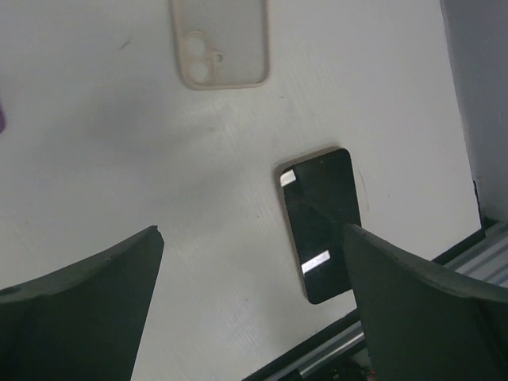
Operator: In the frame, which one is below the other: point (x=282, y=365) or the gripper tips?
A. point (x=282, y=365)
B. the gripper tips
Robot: A.
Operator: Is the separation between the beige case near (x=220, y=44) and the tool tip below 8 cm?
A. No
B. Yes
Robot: A.
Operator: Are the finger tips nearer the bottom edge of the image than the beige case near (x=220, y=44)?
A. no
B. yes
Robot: B.
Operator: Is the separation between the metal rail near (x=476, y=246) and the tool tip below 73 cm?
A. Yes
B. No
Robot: A.
